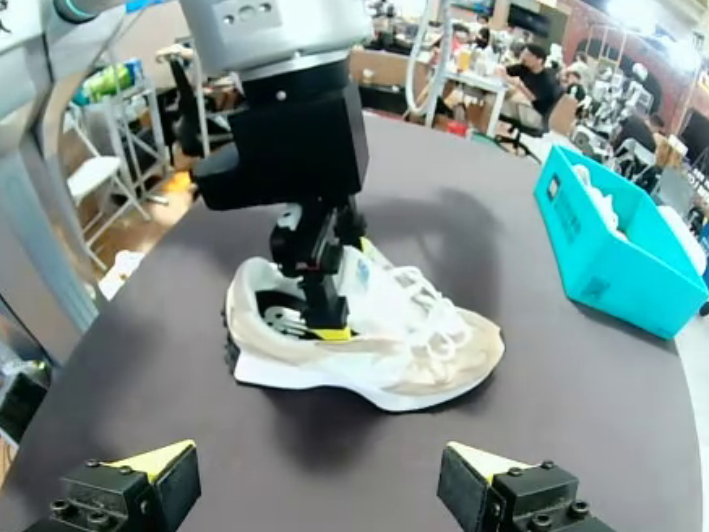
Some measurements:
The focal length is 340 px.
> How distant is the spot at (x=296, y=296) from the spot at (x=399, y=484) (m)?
approx. 0.21 m
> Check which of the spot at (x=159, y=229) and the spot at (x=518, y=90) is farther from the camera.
the spot at (x=518, y=90)
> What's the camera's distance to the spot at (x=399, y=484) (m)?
approx. 0.27 m
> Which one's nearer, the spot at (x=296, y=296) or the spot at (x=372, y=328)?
the spot at (x=372, y=328)
